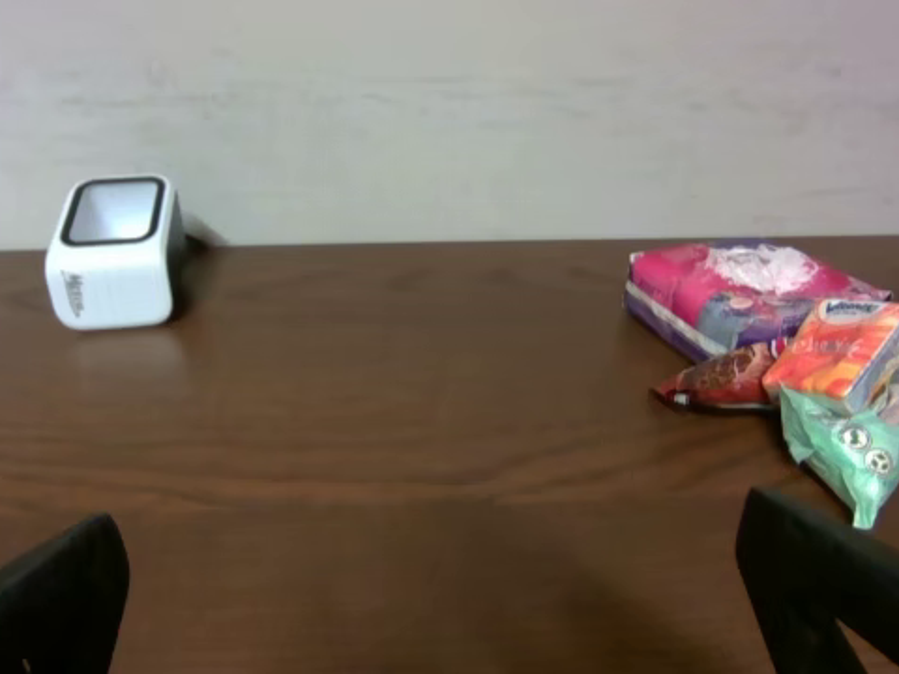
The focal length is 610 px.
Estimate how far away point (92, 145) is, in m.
0.560
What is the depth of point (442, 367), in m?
0.429
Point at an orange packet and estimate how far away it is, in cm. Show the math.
Position in the image: (853, 345)
Opposite edges: (806, 320), (883, 385)
Span in the image = sqrt((883 - 806)^2 + (385 - 320)^2) = 101 px
Physical span: about 5.6 cm
Depth = focal length * physical span / span in the image = 610 * 5.6 / 101 = 33.8 cm
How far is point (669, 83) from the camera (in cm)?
54.7
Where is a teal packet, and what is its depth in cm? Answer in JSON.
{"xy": [860, 450], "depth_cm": 30.7}
